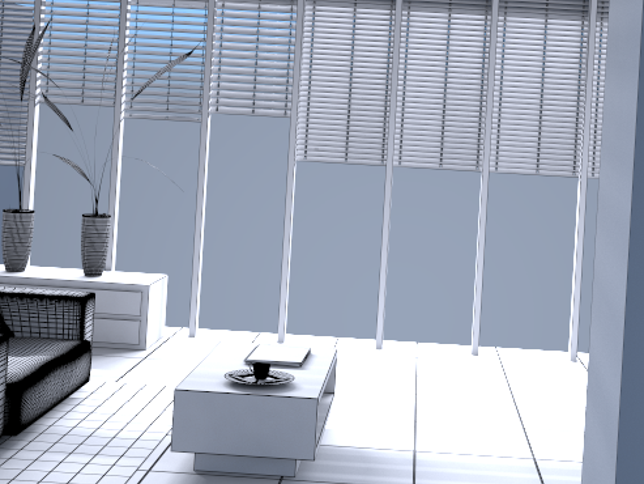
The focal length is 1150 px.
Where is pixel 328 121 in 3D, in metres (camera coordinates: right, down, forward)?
(0.05, -0.90, 8.58)

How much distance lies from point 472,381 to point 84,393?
2.48m

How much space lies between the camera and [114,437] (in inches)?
234

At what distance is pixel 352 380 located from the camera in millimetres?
7498

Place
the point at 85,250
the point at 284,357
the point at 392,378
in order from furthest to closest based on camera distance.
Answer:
the point at 85,250, the point at 392,378, the point at 284,357

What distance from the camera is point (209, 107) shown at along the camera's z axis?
8550mm

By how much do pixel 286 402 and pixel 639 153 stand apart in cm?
328

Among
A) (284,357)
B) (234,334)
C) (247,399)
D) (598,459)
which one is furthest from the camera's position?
(234,334)

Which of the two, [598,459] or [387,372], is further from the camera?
[387,372]

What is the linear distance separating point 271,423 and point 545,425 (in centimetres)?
195

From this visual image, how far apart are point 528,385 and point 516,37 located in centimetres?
257

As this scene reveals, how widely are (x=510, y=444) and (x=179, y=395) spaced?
186 cm

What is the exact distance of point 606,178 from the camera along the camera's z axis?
2.14 meters

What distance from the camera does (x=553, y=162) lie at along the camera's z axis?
8.46 m

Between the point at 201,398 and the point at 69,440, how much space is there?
0.91 meters

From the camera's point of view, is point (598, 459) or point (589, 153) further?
point (589, 153)

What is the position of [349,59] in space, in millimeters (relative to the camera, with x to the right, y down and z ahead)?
(204, -1360, 8515)

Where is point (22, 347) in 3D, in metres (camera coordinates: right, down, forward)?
(-1.63, 0.56, 6.52)

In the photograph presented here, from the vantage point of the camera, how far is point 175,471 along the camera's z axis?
17.8ft

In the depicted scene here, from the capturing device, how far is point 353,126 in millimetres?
8547

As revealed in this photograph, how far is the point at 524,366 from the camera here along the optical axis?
26.8ft

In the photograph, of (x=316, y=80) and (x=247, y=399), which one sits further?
(x=316, y=80)

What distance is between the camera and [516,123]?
8449 millimetres
